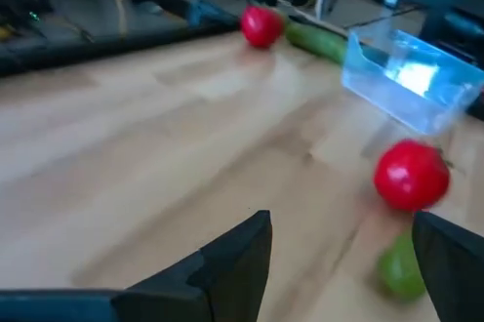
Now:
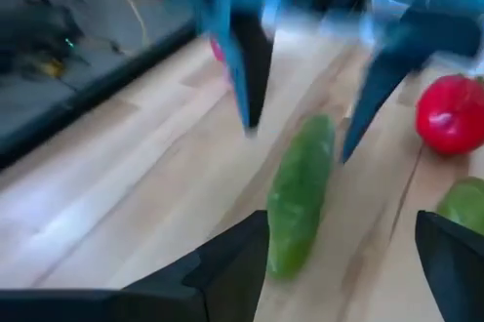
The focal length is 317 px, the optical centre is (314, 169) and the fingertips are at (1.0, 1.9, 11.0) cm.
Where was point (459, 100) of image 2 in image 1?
[418, 162]
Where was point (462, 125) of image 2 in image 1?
[417, 184]
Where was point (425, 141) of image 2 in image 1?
[380, 193]
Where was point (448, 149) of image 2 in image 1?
[400, 203]
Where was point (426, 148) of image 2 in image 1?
[379, 200]
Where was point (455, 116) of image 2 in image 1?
[412, 176]
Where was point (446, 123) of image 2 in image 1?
[403, 180]
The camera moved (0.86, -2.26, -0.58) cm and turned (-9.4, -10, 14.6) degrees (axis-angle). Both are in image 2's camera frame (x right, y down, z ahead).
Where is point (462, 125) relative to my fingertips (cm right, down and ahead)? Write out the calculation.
Same point in image 1: (417, 184)
Lens distortion: small
Without the rotation = (417, 184) rotated by (9.4, 10, -14.6) degrees = (477, 95)
Parallax in y = 95 − 125 = -30 px
Pixels from centre = 95 − 169 = -74 px
Depth = (focal length × move down − pixels from centre × move ahead) / parallax = (317 × (-2.26) − (-74) × (-0.58)) / (-30) = (-716.42 − 42.92) / (-30) = -759.34 / (-30) = 25.3 cm
Right of the camera = (x − centre x) × depth / focal length = (462 − 314) × 25.3 / 317 = 11.8 cm
Down from the camera = (y − centre y) × depth / focal length = (125 − 169) × 25.3 / 317 = -3.5 cm
From the fingertips = (right, down, depth) − fingertips = (11.8, -3.5, 25.3) − (1.0, 1.9, 11.0) = (10.8, -5.4, 14.3) cm
Is that point where the fingertips would close? no
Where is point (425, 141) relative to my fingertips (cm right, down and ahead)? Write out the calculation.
Same point in image 1: (380, 193)
Lens distortion: small
Without the rotation = (380, 193) rotated by (9.4, 10, -14.6) degrees = (438, 115)
Parallax in y = 115 − 141 = -26 px
Pixels from centre = 115 − 169 = -54 px
Depth = (focal length × move down − pixels from centre × move ahead) / parallax = (317 × (-2.26) − (-54) × (-0.58)) / (-26) = (-716.42 − 31.32) / (-26) = -747.74 / (-26) = 28.8 cm
Right of the camera = (x − centre x) × depth / focal length = (425 − 314) × 28.8 / 317 = 10.1 cm
Down from the camera = (y − centre y) × depth / focal length = (141 − 169) × 28.8 / 317 = -2.5 cm
From the fingertips = (right, down, depth) − fingertips = (10.1, -2.5, 28.8) − (1.0, 1.9, 11.0) = (9.1, -4.4, 17.8) cm
Is that point where the fingertips would close? no
